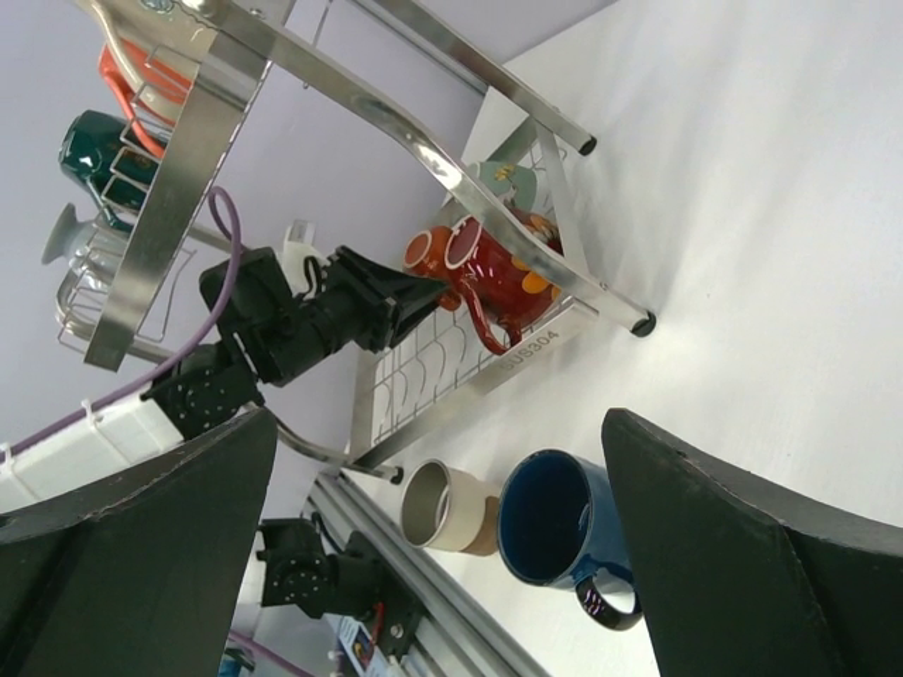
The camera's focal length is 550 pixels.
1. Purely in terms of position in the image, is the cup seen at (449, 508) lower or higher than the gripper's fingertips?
Lower.
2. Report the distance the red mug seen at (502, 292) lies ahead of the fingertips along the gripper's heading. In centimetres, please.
26.5 centimetres.
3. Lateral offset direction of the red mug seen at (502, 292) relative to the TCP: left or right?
Right.
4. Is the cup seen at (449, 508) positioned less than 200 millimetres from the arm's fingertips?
No.
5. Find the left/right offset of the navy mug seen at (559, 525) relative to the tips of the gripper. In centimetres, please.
Right: 8.7 centimetres.
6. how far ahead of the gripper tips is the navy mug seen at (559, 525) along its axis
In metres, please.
0.085 metres.
